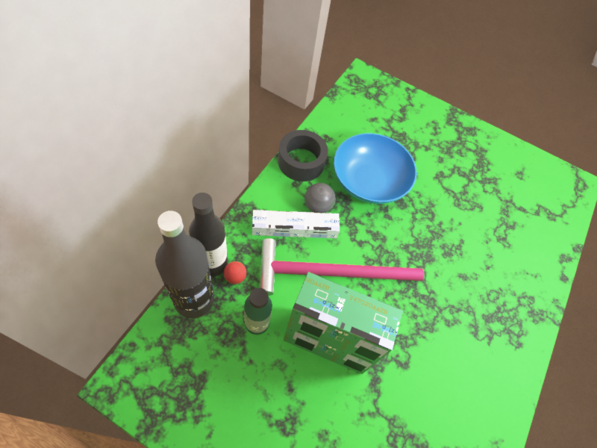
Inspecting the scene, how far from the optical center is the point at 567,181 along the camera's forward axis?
1065 millimetres

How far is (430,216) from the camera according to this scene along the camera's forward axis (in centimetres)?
97.5

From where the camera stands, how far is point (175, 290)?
0.690 m

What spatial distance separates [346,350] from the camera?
0.714 metres

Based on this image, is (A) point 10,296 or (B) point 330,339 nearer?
(B) point 330,339

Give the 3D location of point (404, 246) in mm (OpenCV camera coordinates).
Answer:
(225, 48, 932)

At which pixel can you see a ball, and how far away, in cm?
(235, 272), 82.1 cm

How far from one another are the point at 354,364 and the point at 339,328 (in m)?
0.157

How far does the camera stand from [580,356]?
1833 millimetres

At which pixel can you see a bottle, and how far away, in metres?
(257, 311), 0.712 metres

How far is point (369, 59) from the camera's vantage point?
2.578 metres

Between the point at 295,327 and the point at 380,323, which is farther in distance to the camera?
the point at 295,327

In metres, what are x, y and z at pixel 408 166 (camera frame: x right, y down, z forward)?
(0.248, -0.129, 0.994)

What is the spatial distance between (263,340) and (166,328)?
0.176 m

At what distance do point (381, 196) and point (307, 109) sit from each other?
147.0 cm

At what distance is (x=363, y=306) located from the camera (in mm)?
660

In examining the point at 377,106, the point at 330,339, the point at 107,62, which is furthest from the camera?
the point at 377,106

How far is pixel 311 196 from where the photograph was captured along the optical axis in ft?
2.964

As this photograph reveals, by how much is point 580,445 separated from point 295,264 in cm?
153.9
